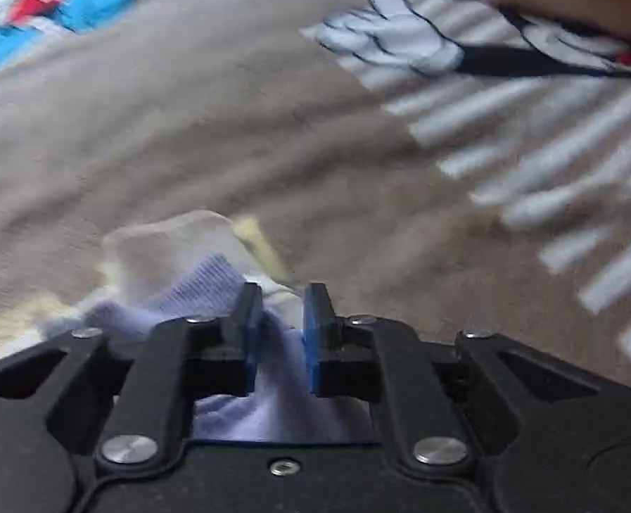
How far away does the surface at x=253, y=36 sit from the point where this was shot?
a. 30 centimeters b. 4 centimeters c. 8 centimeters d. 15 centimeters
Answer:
a
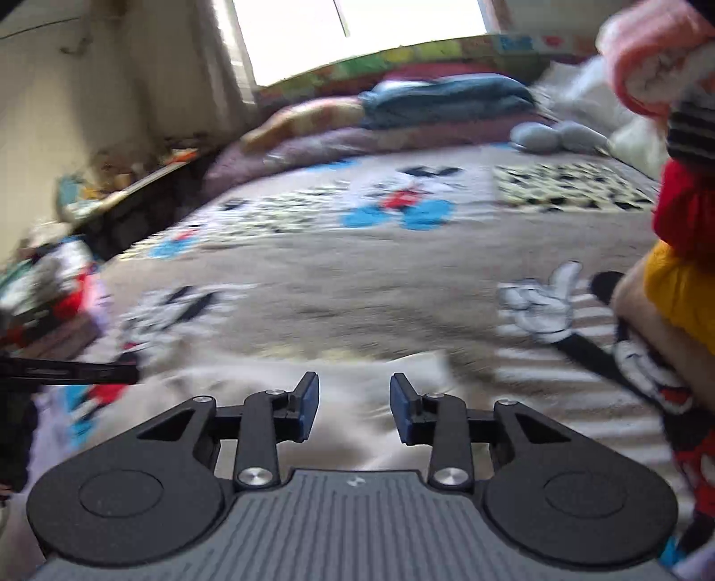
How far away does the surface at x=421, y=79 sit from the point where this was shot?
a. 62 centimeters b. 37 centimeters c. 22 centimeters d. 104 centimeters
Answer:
d
